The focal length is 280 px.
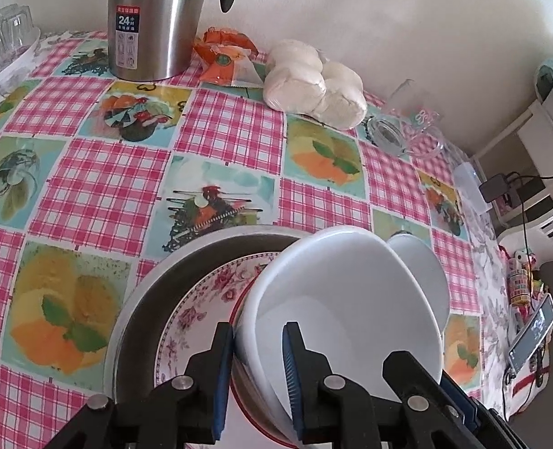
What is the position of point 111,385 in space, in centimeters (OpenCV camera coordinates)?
(-9.4, 8.9, 11.7)

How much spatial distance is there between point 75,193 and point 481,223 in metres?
0.677

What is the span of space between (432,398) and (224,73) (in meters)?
0.388

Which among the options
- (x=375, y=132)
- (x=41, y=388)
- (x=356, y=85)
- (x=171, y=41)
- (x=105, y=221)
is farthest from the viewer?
(x=375, y=132)

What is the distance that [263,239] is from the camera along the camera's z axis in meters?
0.199

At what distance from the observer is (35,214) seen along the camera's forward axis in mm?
192

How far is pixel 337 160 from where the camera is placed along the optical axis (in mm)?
354

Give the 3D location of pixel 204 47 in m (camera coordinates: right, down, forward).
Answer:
(-0.096, -0.262, 0.335)

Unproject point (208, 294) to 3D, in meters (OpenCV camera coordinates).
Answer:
(-0.045, 0.046, 0.176)

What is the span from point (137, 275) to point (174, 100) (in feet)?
0.752

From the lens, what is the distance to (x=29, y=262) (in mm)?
172

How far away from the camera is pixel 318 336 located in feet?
0.535

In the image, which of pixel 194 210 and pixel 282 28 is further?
pixel 282 28

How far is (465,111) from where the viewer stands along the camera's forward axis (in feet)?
1.751

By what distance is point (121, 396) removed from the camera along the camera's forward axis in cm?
11.8

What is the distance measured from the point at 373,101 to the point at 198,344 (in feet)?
1.701

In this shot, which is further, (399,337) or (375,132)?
(375,132)

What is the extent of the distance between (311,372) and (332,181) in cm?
28.1

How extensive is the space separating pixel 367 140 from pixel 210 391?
0.429 meters

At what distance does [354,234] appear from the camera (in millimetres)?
131

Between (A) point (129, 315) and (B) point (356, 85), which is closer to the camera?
(A) point (129, 315)

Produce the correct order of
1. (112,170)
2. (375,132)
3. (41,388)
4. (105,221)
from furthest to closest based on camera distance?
1. (375,132)
2. (112,170)
3. (105,221)
4. (41,388)

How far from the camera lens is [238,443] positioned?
0.473ft
